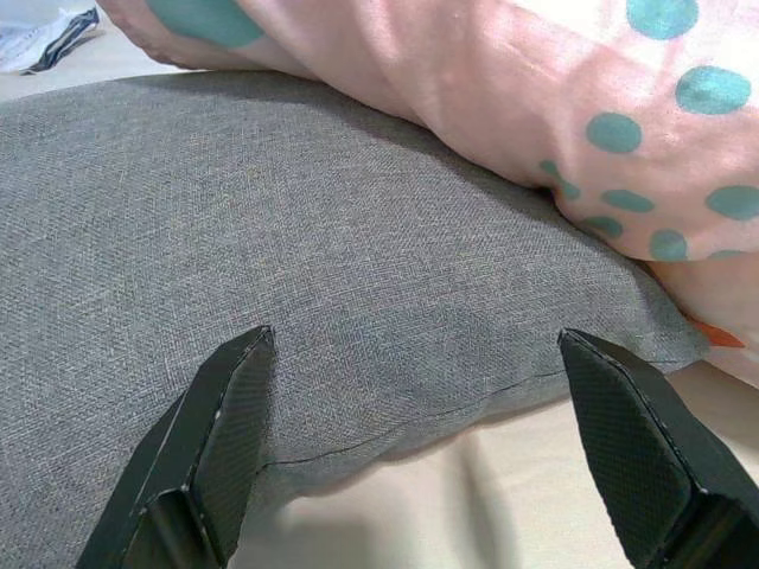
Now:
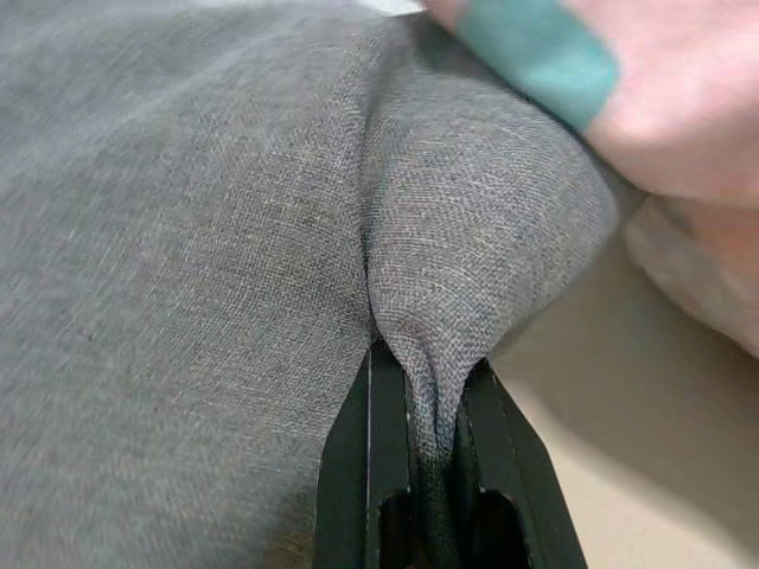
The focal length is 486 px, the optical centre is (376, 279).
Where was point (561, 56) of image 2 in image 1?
out of view
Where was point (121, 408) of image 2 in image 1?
out of view
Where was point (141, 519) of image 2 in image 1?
out of view
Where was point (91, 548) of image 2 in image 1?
out of view
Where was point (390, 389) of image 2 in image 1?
on the gripper
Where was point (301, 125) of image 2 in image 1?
out of view
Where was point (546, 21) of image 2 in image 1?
out of view
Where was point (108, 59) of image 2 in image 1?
out of view
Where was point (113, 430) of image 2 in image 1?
out of view
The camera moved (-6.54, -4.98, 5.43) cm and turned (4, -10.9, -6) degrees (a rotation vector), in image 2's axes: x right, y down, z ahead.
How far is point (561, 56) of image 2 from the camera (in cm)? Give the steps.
Match in image 1: out of view, so can't triangulate
Estimated depth ≈ 11.5 cm
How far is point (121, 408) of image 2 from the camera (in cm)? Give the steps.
Match in image 1: out of view, so can't triangulate
Estimated depth ≈ 9.0 cm
